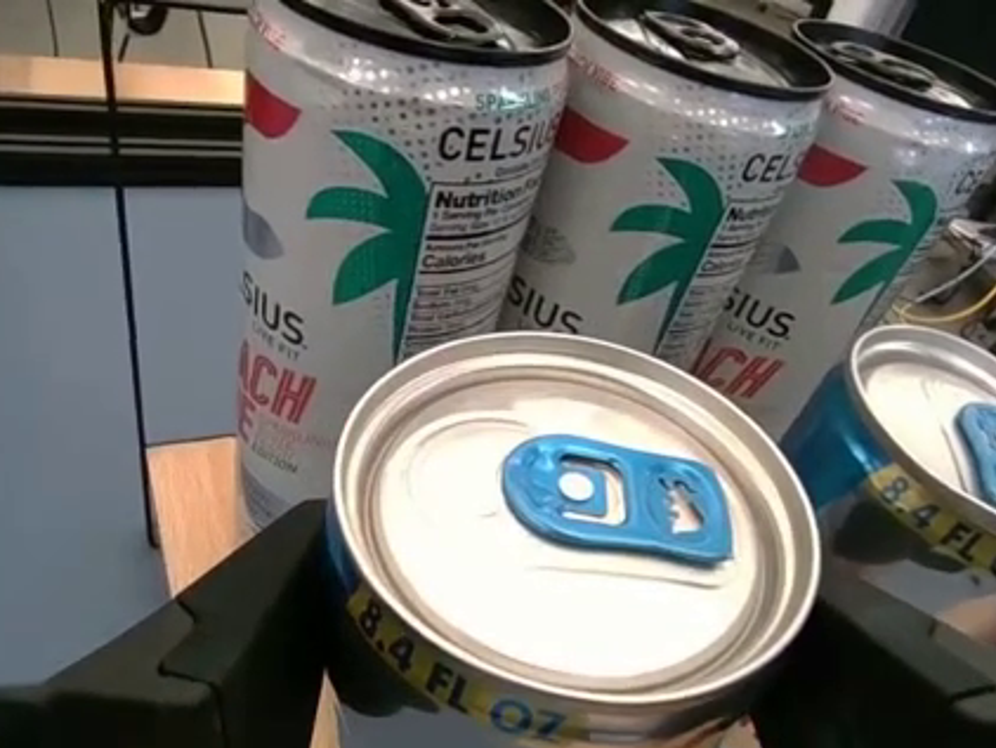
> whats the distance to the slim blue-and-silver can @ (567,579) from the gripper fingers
3.2 cm.
